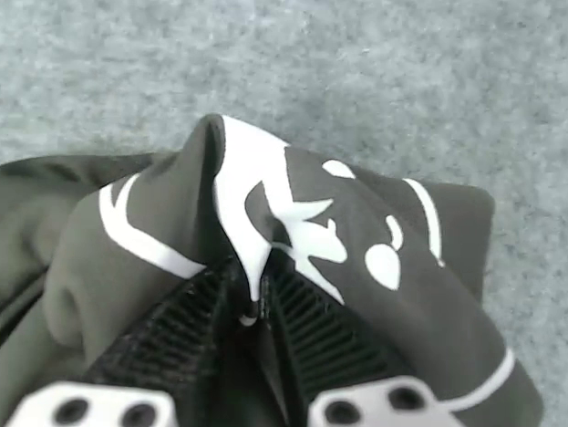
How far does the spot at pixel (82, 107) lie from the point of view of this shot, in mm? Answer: 139 mm.
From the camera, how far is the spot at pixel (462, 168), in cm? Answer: 16.1 cm.
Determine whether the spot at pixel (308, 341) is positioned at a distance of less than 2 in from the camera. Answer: No.
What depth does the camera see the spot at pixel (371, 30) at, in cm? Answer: 15.0 cm.
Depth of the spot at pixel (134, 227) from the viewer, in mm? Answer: 121 mm.
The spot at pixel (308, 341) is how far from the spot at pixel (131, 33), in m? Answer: 0.116 m.
